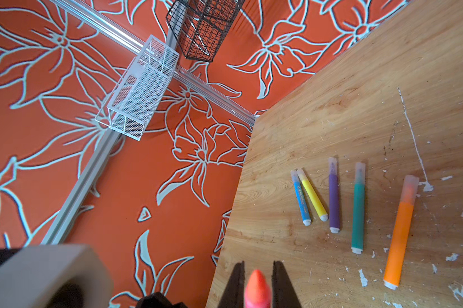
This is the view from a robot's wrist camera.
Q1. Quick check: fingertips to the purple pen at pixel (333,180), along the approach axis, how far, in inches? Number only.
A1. 9.3

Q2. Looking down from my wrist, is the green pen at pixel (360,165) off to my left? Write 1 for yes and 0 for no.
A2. 0

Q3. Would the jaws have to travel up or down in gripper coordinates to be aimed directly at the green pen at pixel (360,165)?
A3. down

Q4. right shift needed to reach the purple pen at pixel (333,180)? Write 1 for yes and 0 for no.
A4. 1

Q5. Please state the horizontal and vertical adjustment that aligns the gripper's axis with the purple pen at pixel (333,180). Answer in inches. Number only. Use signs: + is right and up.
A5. 5.6, -3.8

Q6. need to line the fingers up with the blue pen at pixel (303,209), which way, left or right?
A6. right

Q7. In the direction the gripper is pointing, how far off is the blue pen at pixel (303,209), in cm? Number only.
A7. 24.0

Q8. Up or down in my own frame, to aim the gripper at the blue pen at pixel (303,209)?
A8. down

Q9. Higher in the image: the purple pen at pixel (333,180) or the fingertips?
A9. the purple pen at pixel (333,180)

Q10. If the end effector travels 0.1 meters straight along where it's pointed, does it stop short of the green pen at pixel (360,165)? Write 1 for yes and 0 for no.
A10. 1

